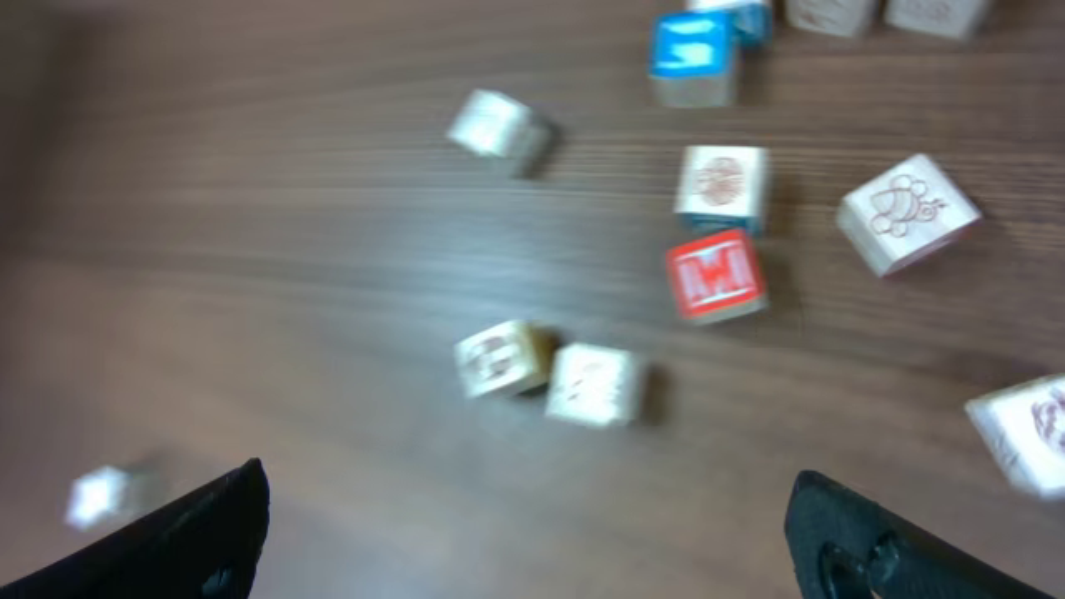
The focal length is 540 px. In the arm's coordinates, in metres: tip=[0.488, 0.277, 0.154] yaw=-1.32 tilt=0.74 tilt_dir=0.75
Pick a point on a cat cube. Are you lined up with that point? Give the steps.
Cat cube: pixel (907, 213)
Going straight down, the gripper lands at: (677, 446)
Error right in the image ≈ 0.092 m
Error up in the image ≈ 0.087 m
Image right, in the arm's axes = (cos(yaw), sin(yaw)) = (cos(-1.32), sin(-1.32)) = (0.248, -0.969)
Image up, in the arm's axes = (-sin(yaw), cos(yaw)) = (0.969, 0.248)
Move = error right * image right + error up * image up = 0.092 * (0.248, -0.969) + 0.087 * (0.969, 0.248) = (0.107, -0.068) m
Goal = tip + move = (0.488, 0.277) + (0.107, -0.068) = (0.595, 0.209) m
Length of the move = sqrt(0.107^2 + (-0.068)^2) = 0.127 m
Lined up (within 0.02 m)? 0.127 >= 0.02, so no
